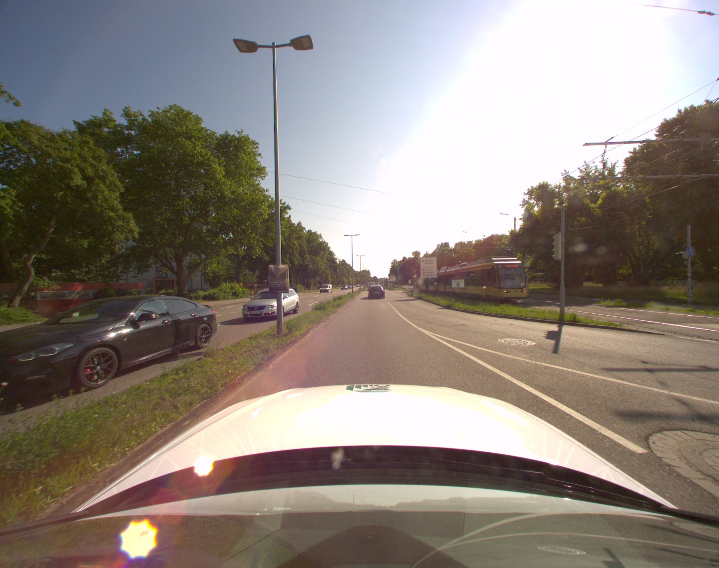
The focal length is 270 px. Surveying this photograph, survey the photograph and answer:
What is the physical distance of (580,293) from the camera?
939 inches

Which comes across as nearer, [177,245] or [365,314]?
[365,314]

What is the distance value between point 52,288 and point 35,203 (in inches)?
185

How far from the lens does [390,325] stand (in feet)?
32.6

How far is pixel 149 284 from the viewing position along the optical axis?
187ft

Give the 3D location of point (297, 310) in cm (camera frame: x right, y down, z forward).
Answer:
(-391, 159, 1563)

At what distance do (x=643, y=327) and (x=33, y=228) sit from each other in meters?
29.6

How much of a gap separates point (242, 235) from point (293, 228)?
65.2 ft

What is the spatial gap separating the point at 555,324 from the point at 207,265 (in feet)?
132

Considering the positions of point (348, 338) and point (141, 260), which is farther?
point (141, 260)

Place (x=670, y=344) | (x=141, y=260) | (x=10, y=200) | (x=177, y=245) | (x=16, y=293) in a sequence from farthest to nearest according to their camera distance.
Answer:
1. (x=141, y=260)
2. (x=177, y=245)
3. (x=16, y=293)
4. (x=10, y=200)
5. (x=670, y=344)

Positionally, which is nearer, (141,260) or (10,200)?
(10,200)

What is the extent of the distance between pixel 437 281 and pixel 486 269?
14910mm

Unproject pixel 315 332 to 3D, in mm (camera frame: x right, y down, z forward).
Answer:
(-1576, 1601, 8710)

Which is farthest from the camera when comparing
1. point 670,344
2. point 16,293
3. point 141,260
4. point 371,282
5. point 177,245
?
point 371,282

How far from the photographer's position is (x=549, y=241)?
33.8m

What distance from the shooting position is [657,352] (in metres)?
5.61

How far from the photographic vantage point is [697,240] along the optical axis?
96.5ft

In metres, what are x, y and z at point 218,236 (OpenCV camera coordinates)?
(-16.26, -5.00, 29.88)

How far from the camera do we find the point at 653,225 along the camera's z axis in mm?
31981

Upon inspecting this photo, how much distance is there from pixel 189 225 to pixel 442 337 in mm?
36727

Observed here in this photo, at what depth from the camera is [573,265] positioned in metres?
31.7

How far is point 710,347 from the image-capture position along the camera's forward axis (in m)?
6.03
